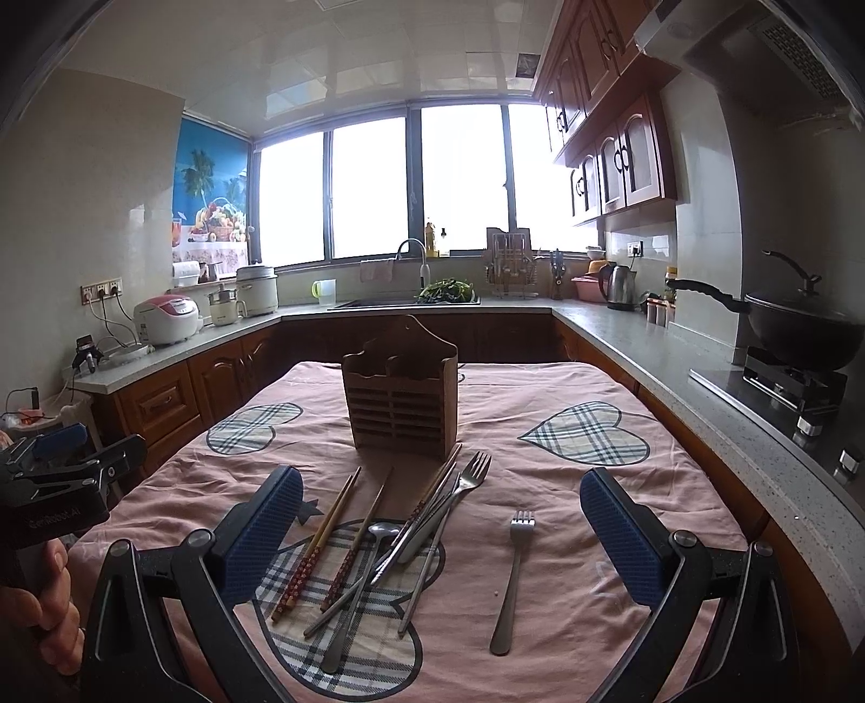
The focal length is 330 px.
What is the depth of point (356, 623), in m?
0.204
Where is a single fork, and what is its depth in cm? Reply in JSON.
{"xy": [514, 578], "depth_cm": 24.5}
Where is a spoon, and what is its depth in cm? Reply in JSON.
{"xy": [359, 581], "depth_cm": 24.3}
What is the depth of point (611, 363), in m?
0.790
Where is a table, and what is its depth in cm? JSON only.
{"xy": [676, 486], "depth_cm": 31.9}
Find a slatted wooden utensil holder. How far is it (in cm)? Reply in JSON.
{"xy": [402, 397], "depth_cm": 42.8}
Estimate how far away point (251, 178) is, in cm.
207.0
